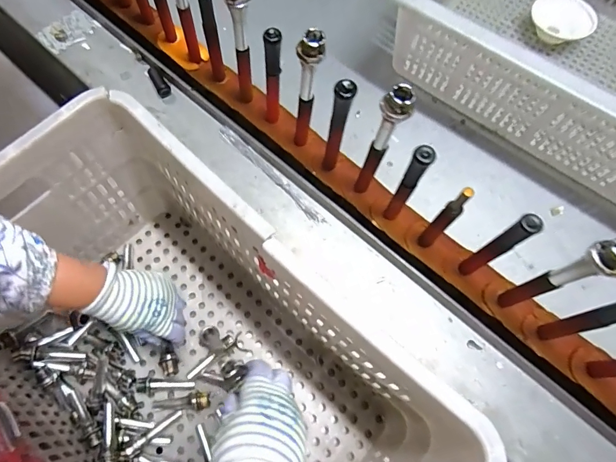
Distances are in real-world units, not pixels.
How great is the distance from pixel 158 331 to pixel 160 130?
9.50 inches

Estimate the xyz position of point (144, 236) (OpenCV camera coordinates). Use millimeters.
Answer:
(-280, 9, 646)

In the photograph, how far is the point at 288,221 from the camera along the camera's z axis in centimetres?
49.3

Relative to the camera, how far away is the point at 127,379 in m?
0.548

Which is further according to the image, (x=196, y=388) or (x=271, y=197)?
(x=196, y=388)

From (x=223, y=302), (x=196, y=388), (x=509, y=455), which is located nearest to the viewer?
(x=509, y=455)

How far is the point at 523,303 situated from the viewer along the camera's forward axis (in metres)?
0.455

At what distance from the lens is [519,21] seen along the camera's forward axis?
2.172 ft

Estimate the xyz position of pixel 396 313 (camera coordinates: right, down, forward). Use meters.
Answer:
(0.100, 0.096, 0.465)

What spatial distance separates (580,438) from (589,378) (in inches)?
2.51

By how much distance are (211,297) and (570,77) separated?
21.29 inches

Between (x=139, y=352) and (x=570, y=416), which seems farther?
(x=139, y=352)

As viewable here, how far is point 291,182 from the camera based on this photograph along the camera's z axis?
0.515 m

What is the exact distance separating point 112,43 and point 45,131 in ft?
0.892

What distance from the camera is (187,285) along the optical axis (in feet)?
2.059

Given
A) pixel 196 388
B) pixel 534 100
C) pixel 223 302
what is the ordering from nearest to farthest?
pixel 534 100 < pixel 196 388 < pixel 223 302

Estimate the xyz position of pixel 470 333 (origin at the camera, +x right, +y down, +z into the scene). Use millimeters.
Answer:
(182, 117, 466)

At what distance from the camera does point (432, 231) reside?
44.1 centimetres

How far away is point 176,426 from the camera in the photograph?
552 millimetres

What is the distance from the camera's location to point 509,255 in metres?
0.506

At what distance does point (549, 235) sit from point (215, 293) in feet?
1.560

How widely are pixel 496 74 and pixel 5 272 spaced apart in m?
0.570
